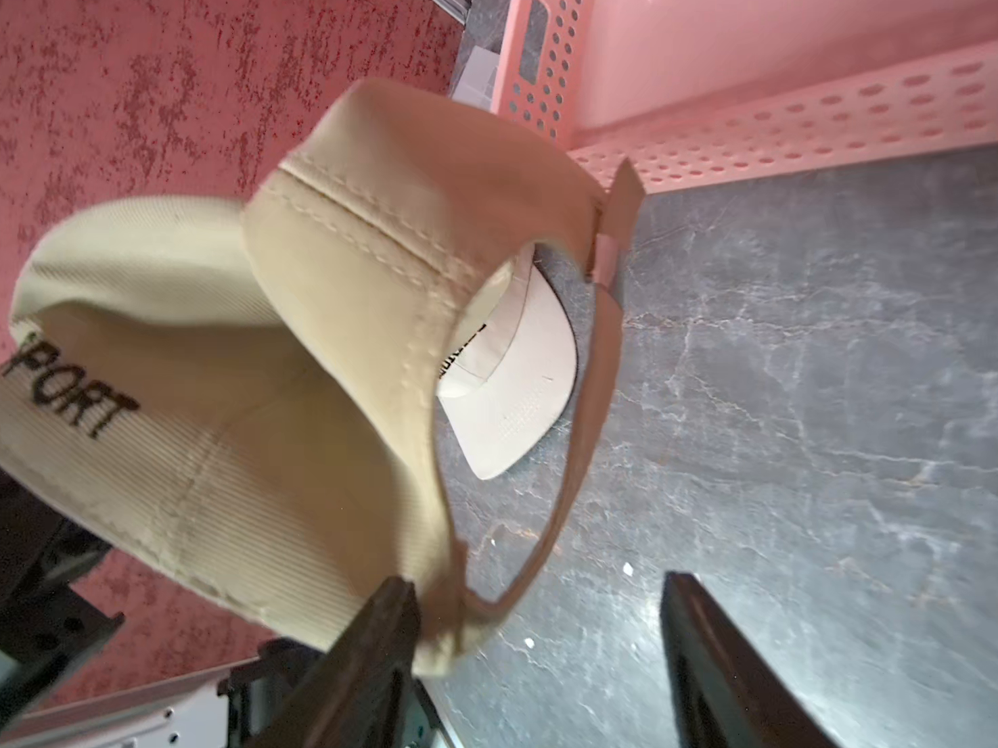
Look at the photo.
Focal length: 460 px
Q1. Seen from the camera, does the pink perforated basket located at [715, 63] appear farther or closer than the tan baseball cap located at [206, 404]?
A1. Farther.

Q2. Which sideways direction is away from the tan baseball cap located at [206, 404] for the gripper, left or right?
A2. Right.

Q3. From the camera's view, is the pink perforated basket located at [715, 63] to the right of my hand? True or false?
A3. True.

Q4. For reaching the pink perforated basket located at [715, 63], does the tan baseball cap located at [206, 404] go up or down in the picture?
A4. Up.

